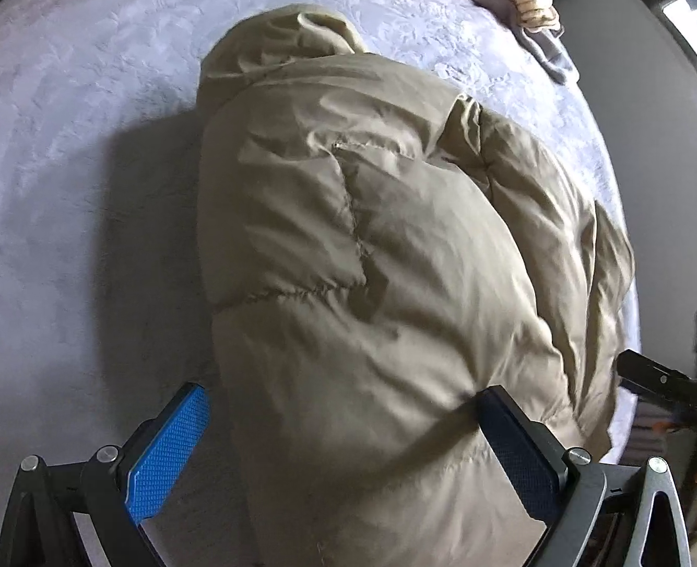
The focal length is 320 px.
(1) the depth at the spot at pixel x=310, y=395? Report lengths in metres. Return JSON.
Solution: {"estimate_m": 0.099}
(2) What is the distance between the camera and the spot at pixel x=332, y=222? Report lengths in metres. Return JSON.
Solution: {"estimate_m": 0.107}
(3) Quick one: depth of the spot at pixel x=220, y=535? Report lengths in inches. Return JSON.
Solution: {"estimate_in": 6.1}
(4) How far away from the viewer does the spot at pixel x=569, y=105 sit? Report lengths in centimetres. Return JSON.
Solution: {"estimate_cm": 37.3}
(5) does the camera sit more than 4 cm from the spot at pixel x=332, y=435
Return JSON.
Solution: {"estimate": true}
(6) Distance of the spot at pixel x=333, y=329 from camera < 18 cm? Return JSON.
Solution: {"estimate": true}
